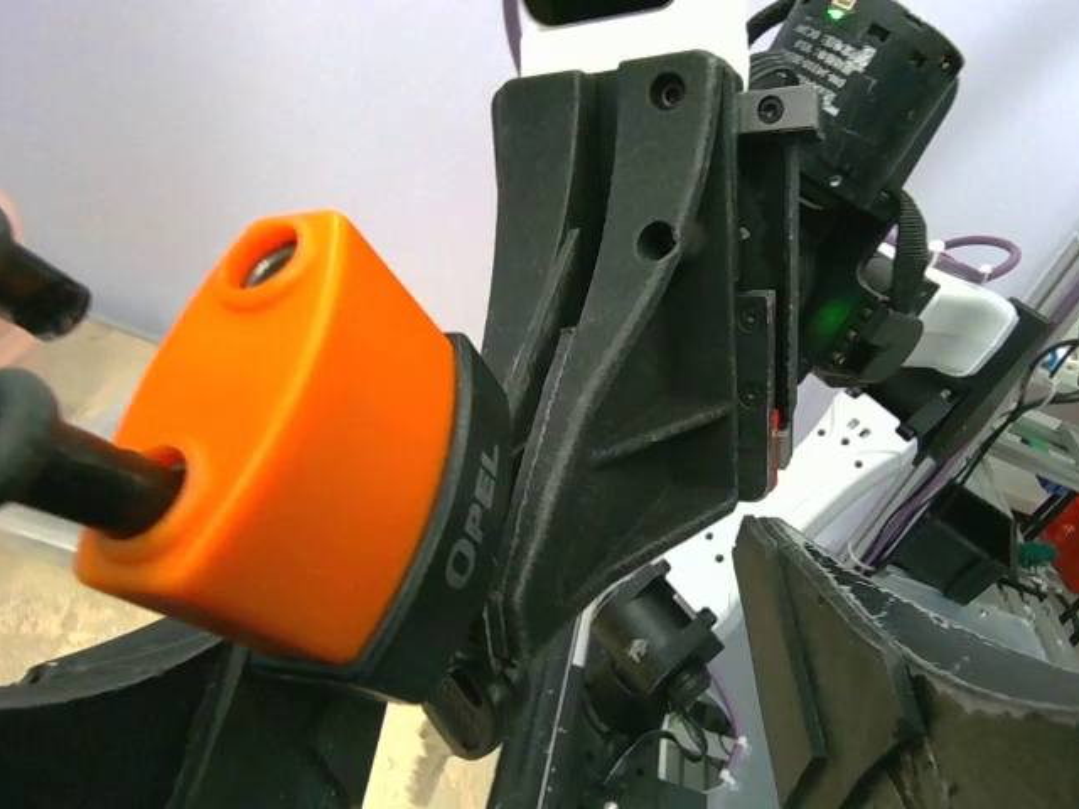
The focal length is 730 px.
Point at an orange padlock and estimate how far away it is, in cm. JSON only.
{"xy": [322, 408], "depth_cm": 6.7}
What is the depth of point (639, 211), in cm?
14.4
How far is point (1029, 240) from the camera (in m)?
0.621
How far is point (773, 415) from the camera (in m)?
0.172
